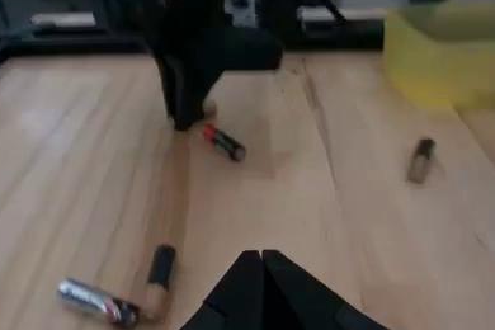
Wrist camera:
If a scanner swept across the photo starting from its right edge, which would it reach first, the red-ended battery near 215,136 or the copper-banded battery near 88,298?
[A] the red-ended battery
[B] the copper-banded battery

A

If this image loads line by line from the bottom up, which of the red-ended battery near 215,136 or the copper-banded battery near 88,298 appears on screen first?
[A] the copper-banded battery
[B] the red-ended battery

A

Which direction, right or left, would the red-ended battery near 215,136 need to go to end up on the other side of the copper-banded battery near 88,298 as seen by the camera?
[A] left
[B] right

A

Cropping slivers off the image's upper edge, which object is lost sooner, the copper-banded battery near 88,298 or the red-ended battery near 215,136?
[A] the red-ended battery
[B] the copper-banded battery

A

